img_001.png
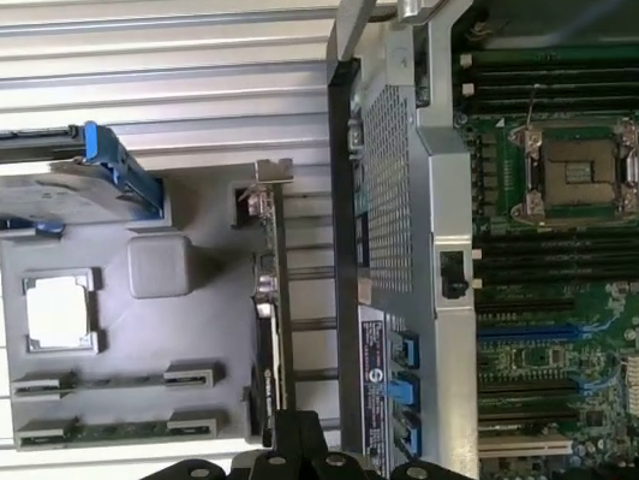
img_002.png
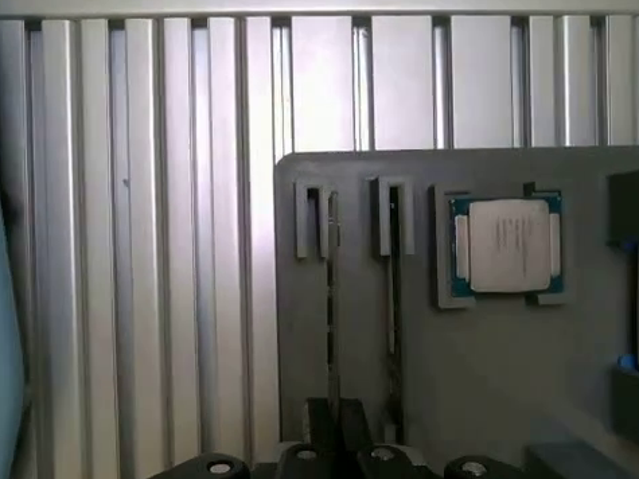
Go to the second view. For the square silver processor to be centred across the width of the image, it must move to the left.
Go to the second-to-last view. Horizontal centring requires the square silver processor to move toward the right.
